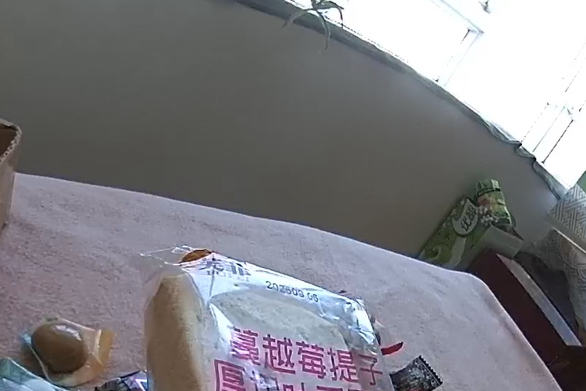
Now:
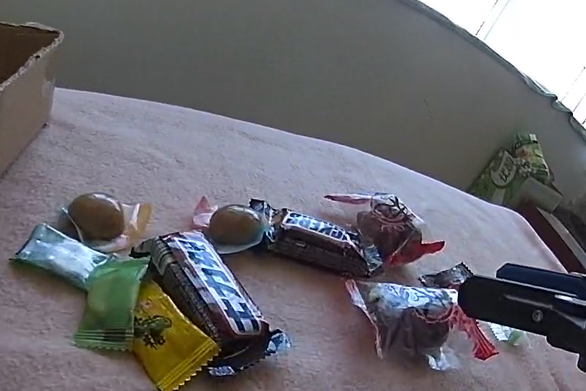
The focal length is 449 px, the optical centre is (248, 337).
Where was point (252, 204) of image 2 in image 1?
hidden
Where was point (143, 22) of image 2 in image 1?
[107, 77]
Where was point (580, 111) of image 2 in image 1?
[541, 148]
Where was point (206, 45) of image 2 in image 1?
[170, 101]
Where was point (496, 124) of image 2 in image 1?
[459, 174]
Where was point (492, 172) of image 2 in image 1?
[454, 220]
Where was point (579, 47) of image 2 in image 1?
[543, 85]
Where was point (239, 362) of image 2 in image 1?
out of view
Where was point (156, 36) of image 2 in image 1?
[120, 91]
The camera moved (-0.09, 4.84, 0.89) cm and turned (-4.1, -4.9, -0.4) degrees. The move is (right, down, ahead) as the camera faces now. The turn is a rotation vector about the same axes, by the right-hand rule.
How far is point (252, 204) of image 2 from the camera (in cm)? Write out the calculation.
In image 1: hidden, so can't triangulate
Estimated depth ≈ 25.5 cm
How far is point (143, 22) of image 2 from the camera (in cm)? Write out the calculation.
In image 1: (107, 77)
Lens distortion: too large to triangulate
Estimated depth ≈ 56.6 cm
